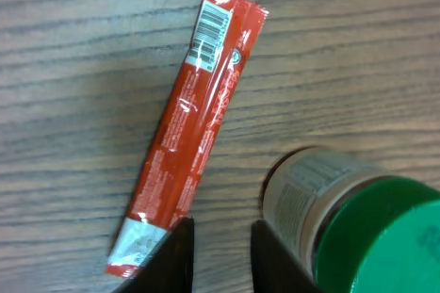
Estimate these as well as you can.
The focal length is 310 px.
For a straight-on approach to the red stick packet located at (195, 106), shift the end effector 1.5 centimeters to the left and 1.5 centimeters up.
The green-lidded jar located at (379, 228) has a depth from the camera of 10.3 centimeters.
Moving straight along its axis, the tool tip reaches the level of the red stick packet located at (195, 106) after 7.1 centimeters.
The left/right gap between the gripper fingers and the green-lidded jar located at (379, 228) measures 5.2 centimeters to the right.
